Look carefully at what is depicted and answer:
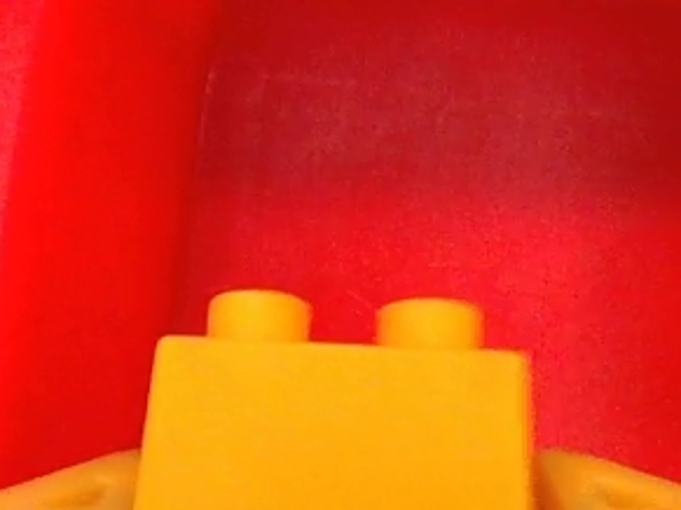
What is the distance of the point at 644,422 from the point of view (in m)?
0.164

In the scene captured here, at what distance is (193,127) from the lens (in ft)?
0.528

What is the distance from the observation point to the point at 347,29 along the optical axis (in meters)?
0.163

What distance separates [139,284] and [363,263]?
4.1 centimetres

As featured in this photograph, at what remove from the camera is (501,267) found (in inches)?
6.46

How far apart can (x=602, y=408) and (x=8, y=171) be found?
4.42 inches

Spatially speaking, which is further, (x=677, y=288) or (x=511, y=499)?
(x=677, y=288)

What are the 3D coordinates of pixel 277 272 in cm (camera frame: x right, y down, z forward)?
(-1.1, 0.3, 16.6)

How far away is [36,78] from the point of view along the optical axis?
0.096m

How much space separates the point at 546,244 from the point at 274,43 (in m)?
0.061

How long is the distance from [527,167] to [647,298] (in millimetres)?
31

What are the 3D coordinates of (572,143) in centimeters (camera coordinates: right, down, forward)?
(4.2, -2.0, 16.2)

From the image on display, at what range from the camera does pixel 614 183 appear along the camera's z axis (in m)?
0.162

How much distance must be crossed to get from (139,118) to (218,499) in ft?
0.235

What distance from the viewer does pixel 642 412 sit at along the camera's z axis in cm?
16.4

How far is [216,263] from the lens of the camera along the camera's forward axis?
6.54 inches

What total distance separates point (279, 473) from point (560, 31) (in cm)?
11.3

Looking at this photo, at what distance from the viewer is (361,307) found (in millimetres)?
166

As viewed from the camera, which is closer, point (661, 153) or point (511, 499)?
point (511, 499)

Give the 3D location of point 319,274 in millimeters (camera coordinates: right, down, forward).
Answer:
(-4, 3, 165)
